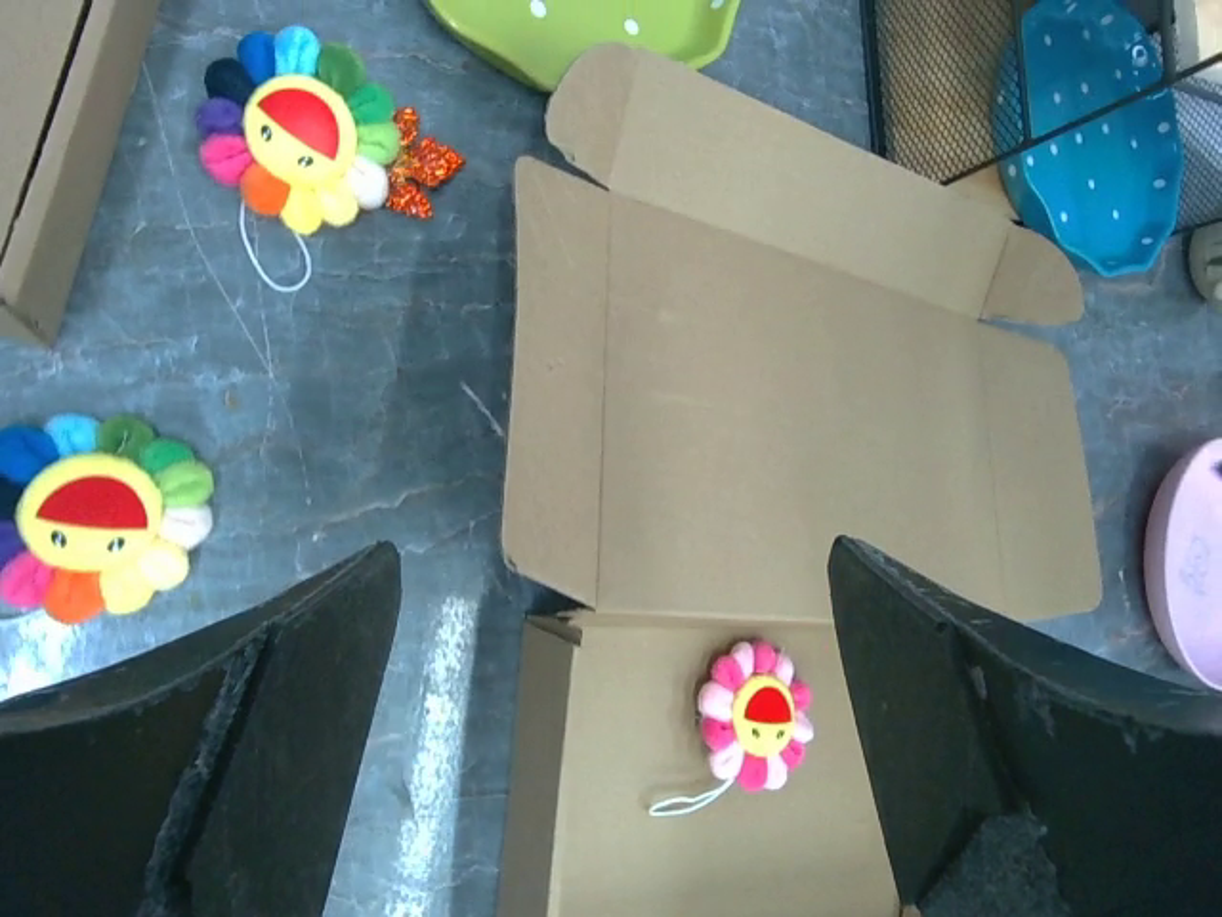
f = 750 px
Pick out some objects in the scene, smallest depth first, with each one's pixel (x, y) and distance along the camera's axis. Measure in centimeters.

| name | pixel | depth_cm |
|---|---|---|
| open cardboard box | [69, 69] | 21.0 |
| rainbow flower plush | [96, 518] | 24.4 |
| rainbow flower plush | [291, 121] | 27.5 |
| orange glitter bow | [424, 163] | 30.9 |
| open cardboard box | [751, 339] | 34.8 |
| pink flower plush | [757, 728] | 36.7 |
| black mesh basket | [946, 96] | 45.9 |
| blue plastic basket | [1106, 190] | 52.3 |

